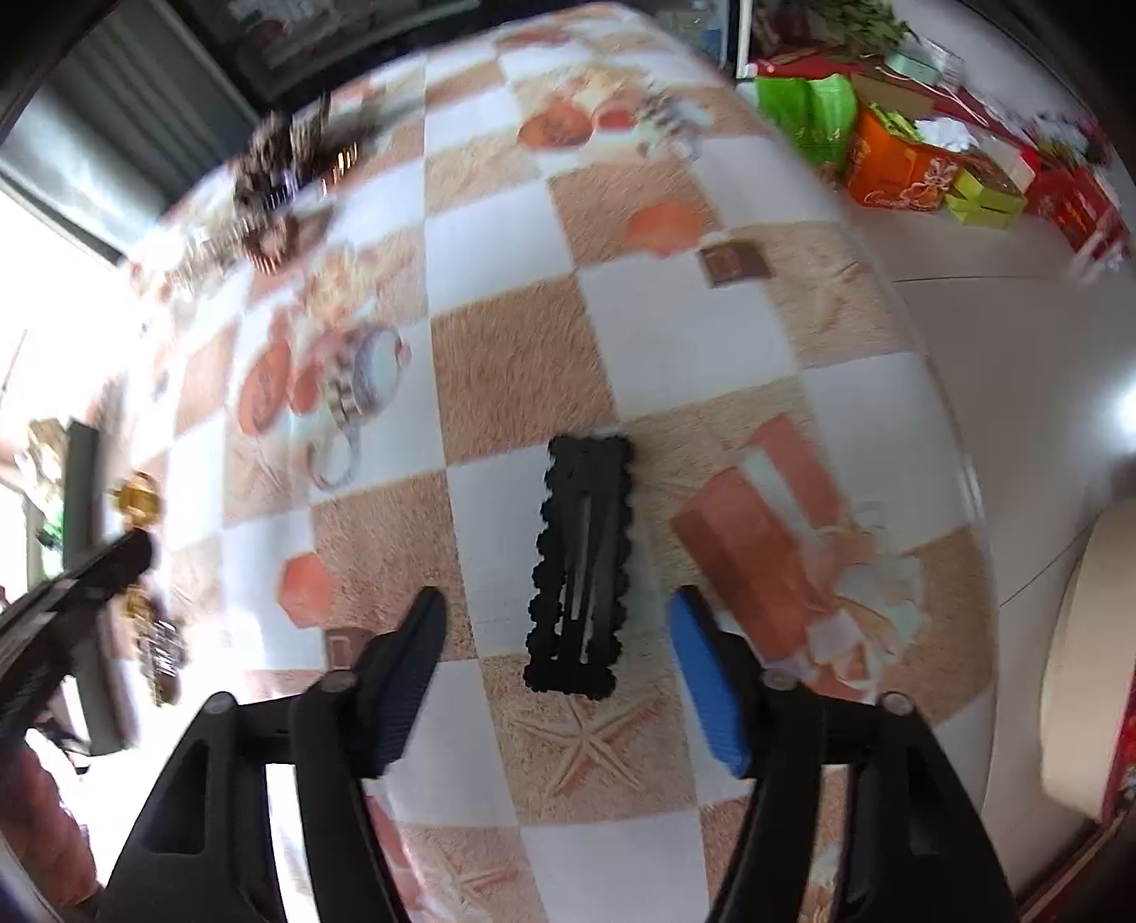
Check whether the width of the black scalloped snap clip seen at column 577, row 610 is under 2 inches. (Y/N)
Y
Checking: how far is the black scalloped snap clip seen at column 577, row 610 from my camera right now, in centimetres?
The black scalloped snap clip seen at column 577, row 610 sits about 12.3 centimetres away.
